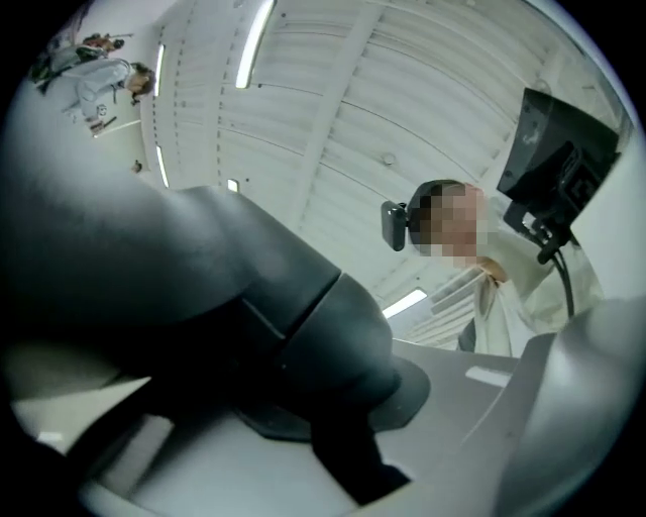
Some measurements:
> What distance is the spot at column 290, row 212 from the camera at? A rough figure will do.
2.3 m.
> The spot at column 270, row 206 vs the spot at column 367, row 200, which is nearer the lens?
The spot at column 367, row 200.
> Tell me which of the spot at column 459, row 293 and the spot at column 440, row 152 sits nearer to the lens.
The spot at column 440, row 152.
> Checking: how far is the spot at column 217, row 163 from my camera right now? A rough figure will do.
2.3 m.
